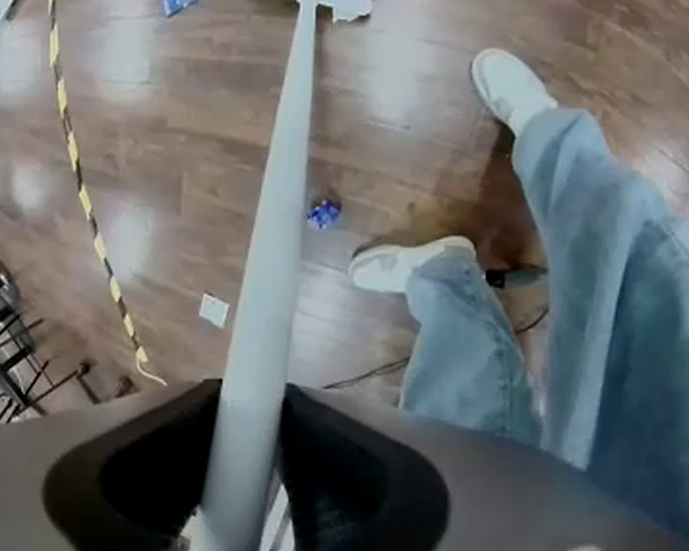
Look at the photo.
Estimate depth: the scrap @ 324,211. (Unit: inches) About 23.4 inches
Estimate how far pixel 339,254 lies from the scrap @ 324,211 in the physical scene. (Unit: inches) About 4.7 inches
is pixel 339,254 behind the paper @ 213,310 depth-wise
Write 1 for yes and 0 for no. 0
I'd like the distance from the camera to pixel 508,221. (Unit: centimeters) About 59.5 centimeters
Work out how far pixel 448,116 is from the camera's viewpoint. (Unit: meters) About 0.507 meters
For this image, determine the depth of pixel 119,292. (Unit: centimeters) About 86.3 centimeters
